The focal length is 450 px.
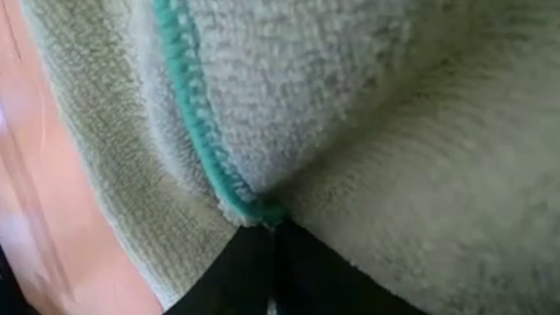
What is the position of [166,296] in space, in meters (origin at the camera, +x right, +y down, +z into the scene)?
(-0.035, 0.042, 0.134)

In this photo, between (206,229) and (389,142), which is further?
(206,229)

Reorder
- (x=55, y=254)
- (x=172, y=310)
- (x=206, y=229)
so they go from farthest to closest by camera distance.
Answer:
(x=55, y=254)
(x=206, y=229)
(x=172, y=310)

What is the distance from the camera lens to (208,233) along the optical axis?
12.1 cm

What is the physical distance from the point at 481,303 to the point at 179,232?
7.8 cm

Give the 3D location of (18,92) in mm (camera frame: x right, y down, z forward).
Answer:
(-103, -26, 169)

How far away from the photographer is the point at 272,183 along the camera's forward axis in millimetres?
101

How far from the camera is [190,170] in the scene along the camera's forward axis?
0.114m

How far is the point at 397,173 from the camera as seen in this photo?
85 millimetres

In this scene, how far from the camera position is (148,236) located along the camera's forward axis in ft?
0.431

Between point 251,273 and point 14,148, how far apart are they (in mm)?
171

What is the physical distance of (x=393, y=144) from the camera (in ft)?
0.277

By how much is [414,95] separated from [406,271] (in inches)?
1.27

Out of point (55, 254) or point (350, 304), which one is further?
point (55, 254)

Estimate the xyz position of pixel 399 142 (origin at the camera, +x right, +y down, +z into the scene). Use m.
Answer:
(0.021, -0.003, 0.084)

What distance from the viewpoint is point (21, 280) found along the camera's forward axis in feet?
1.024

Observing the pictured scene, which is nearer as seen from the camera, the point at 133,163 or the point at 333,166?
the point at 333,166

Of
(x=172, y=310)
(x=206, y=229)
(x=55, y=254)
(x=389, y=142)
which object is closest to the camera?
(x=172, y=310)

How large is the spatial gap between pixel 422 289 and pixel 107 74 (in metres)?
0.091

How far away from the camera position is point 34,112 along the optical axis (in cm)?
16.8

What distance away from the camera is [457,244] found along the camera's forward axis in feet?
0.261

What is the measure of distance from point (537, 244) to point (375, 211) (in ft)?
0.087
